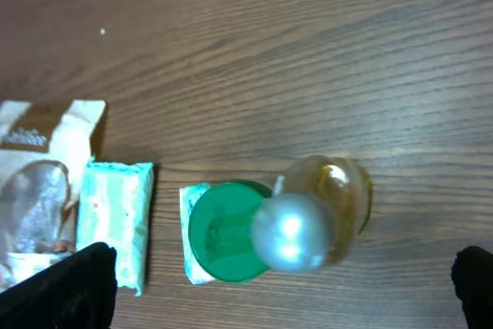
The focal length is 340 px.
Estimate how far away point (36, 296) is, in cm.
6.3
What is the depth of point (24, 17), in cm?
41.6
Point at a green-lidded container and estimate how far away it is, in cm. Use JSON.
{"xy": [228, 204], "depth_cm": 22.4}
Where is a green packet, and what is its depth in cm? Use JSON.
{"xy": [116, 188], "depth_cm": 31.9}
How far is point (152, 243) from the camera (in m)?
0.335
